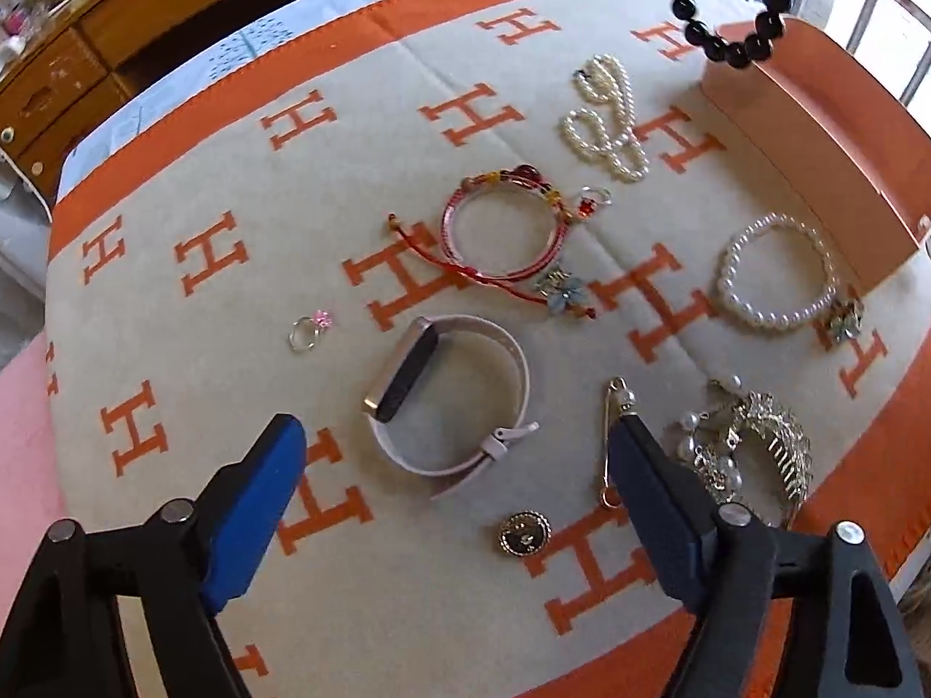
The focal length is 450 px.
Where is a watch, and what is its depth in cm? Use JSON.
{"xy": [415, 349], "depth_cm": 17.1}
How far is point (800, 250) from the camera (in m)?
0.184
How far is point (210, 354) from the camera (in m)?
0.206
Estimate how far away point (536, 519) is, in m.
0.156
